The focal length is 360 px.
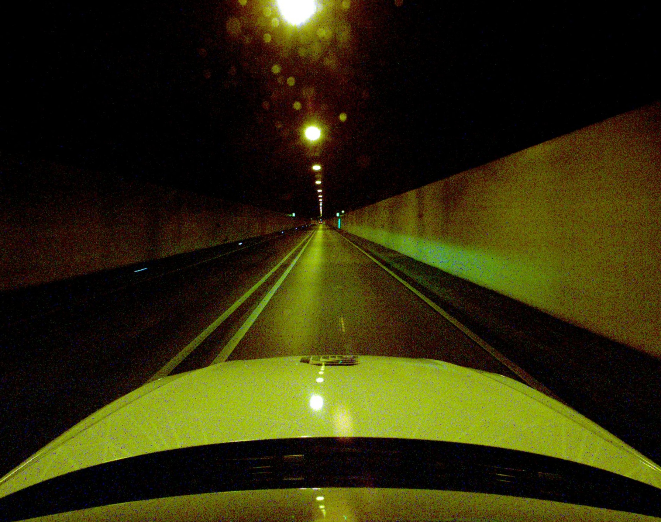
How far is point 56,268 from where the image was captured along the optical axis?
26.8ft

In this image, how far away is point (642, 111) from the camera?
374cm

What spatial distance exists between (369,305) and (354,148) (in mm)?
11522

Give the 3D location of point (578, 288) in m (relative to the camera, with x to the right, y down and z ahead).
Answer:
(3.29, 0.34, 4.88)

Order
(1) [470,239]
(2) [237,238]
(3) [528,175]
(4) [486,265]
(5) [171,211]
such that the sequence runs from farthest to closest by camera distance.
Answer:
(2) [237,238] → (5) [171,211] → (1) [470,239] → (4) [486,265] → (3) [528,175]

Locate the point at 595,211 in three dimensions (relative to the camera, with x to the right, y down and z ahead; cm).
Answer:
(332, -62, 449)

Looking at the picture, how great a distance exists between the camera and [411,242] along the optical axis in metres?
14.0

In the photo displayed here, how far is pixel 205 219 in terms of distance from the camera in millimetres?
18237

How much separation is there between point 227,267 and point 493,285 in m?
8.30

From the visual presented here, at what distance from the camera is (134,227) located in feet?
37.6

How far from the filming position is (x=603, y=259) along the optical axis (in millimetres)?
4424

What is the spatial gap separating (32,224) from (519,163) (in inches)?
382

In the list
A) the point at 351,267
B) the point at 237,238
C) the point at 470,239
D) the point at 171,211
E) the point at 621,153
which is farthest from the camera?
the point at 237,238

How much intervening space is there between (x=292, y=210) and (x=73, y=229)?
204ft

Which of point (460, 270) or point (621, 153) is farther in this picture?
point (460, 270)

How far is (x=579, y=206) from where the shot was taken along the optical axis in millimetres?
4777

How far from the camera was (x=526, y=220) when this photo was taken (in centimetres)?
603

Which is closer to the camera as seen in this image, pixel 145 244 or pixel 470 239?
pixel 470 239

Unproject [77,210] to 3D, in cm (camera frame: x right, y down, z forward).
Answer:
(-629, -125, 871)

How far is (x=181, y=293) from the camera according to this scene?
7885 millimetres

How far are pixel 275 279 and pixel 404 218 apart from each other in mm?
7638

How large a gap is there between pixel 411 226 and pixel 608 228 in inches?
384

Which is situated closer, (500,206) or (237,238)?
(500,206)
